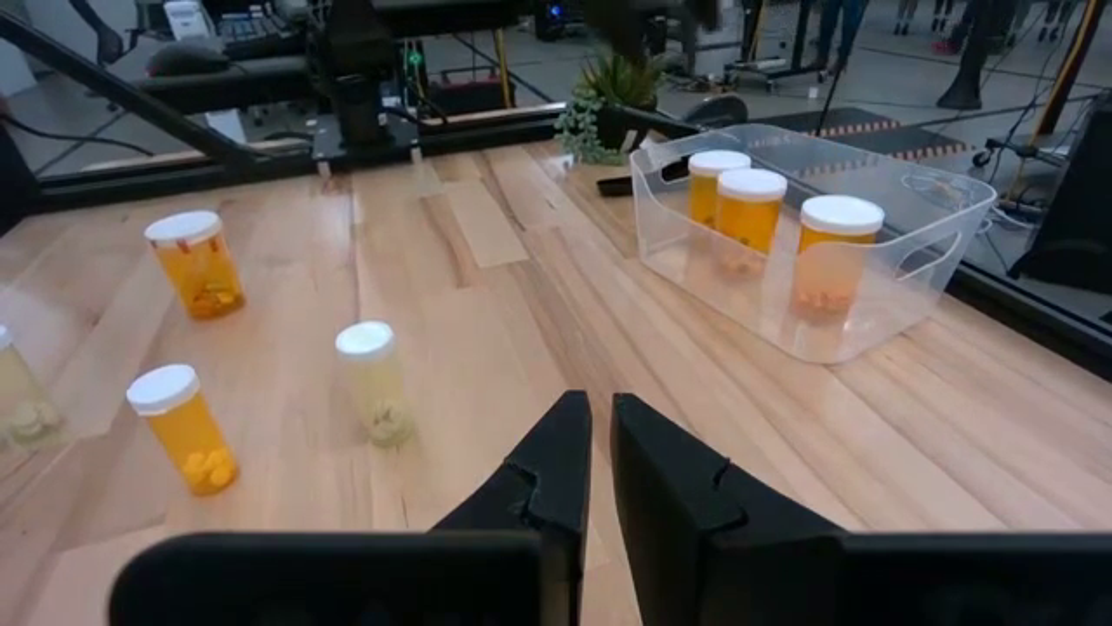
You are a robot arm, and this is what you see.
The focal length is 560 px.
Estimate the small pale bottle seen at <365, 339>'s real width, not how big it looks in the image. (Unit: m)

roughly 0.026 m

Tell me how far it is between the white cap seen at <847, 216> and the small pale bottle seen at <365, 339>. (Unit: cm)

roughly 28.3 cm

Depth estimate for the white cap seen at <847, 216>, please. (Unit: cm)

roughly 33.4 cm

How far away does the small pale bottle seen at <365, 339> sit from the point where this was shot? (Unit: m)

roughly 0.270 m

